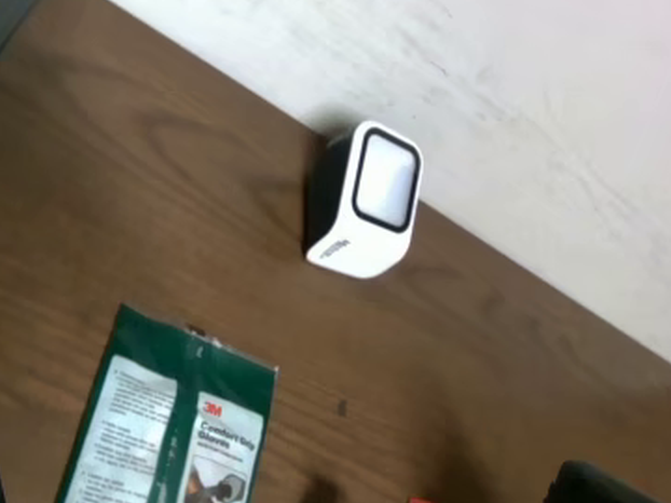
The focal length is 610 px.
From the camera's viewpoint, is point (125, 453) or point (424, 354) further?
point (424, 354)

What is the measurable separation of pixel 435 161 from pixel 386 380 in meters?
0.242

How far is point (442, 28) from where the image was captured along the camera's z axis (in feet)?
1.733

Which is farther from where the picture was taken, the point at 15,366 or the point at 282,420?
the point at 282,420

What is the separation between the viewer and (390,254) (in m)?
0.567

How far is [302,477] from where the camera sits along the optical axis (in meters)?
0.478

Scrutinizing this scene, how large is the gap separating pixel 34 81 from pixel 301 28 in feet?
0.747

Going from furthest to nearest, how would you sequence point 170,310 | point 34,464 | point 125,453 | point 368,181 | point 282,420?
1. point 368,181
2. point 282,420
3. point 170,310
4. point 125,453
5. point 34,464

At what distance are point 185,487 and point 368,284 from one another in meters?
0.283

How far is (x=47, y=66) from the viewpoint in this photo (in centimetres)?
45.2

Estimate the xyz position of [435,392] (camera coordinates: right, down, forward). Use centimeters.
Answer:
(9.9, 14.3, 62.1)

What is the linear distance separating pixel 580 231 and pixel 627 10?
30.3 centimetres

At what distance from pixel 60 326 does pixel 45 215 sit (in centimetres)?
8.2

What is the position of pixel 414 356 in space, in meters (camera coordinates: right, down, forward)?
(0.078, 0.107, 0.620)

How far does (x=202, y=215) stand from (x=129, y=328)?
0.125 metres

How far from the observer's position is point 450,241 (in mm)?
732

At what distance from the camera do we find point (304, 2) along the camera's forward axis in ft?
1.683

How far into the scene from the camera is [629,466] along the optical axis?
32.53 inches

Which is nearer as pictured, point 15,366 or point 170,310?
point 15,366

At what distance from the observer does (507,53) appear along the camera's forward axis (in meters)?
0.547

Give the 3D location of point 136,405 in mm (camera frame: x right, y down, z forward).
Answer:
(-136, 105, 399)

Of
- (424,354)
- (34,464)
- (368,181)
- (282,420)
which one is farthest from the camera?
(424,354)

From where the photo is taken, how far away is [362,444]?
534 mm
